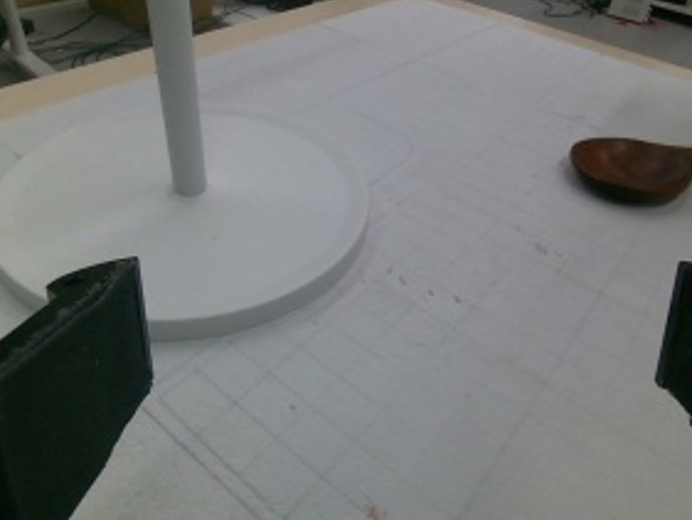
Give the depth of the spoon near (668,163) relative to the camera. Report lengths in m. 0.379 m
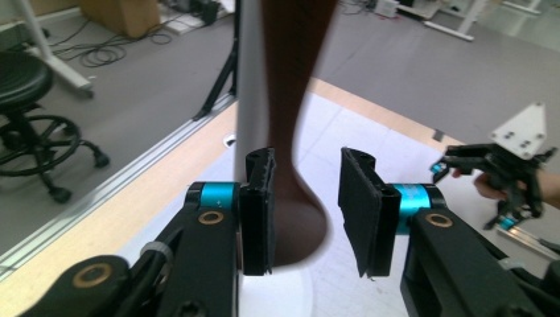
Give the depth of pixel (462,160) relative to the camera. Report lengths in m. 0.441 m
